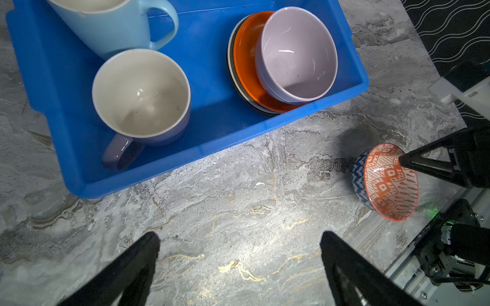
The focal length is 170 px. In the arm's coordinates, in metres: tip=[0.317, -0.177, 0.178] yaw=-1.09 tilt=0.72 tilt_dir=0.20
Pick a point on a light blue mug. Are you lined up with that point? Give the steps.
Light blue mug: pixel (109, 23)
Where the gripper would land if lowered vertically: (212, 206)
Gap right in the picture ≈ -0.113 m
Gap up in the picture ≈ 0.171 m
Picture right, in the arm's axes = (cos(yaw), sin(yaw)) = (cos(-1.09), sin(-1.09)) = (0.462, -0.887)
Picture up, in the arm's axes = (-sin(yaw), cos(yaw)) = (0.887, 0.462)
Move = gap right × picture right + gap up × picture up = -0.113 × (0.462, -0.887) + 0.171 × (0.887, 0.462) = (0.099, 0.179) m
Goal = tip + move = (0.317, -0.177) + (0.099, 0.179) = (0.416, 0.002) m
Length of the move = √(0.099² + 0.179²) = 0.205 m
Lined up (within 0.02 m)? 0.205 ≥ 0.02, so no
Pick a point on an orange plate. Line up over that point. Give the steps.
Orange plate: pixel (249, 32)
Where the gripper would land if lowered vertically: (212, 206)
Gap right in the picture ≈ 0.040 m
Gap up in the picture ≈ 0.235 m
Picture right, in the arm's axes = (cos(yaw), sin(yaw)) = (cos(-1.09), sin(-1.09)) = (0.462, -0.887)
Picture up, in the arm's axes = (-sin(yaw), cos(yaw)) = (0.887, 0.462)
Move = gap right × picture right + gap up × picture up = 0.040 × (0.462, -0.887) + 0.235 × (0.887, 0.462) = (0.227, 0.073) m
Goal = tip + move = (0.317, -0.177) + (0.227, 0.073) = (0.544, -0.104) m
Length of the move = √(0.227² + 0.073²) = 0.238 m
Lined up to begin with (within 0.02 m)? 0.238 ≥ 0.02, so no
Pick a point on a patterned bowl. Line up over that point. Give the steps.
Patterned bowl: pixel (385, 183)
Where the gripper would land if lowered vertically: (212, 206)
Gap right in the picture ≈ 0.306 m
Gap up in the picture ≈ 0.030 m
Picture right, in the arm's axes = (cos(yaw), sin(yaw)) = (cos(-1.09), sin(-1.09)) = (0.462, -0.887)
Picture up, in the arm's axes = (-sin(yaw), cos(yaw)) = (0.887, 0.462)
Move = gap right × picture right + gap up × picture up = 0.306 × (0.462, -0.887) + 0.030 × (0.887, 0.462) = (0.168, -0.258) m
Goal = tip + move = (0.317, -0.177) + (0.168, -0.258) = (0.485, -0.435) m
Length of the move = √(0.168² + (-0.258)²) = 0.308 m
Lined up to begin with (within 0.02 m)? 0.308 ≥ 0.02, so no
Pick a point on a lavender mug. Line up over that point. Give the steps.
Lavender mug: pixel (140, 88)
Where the gripper would land if lowered vertically: (212, 206)
Gap right in the picture ≈ -0.100 m
Gap up in the picture ≈ 0.142 m
Picture right, in the arm's axes = (cos(yaw), sin(yaw)) = (cos(-1.09), sin(-1.09)) = (0.462, -0.887)
Picture up, in the arm's axes = (-sin(yaw), cos(yaw)) = (0.887, 0.462)
Move = gap right × picture right + gap up × picture up = -0.100 × (0.462, -0.887) + 0.142 × (0.887, 0.462) = (0.080, 0.154) m
Goal = tip + move = (0.317, -0.177) + (0.080, 0.154) = (0.397, -0.023) m
Length of the move = √(0.080² + 0.154²) = 0.174 m
Lined up to begin with (within 0.02 m)? 0.174 ≥ 0.02, so no
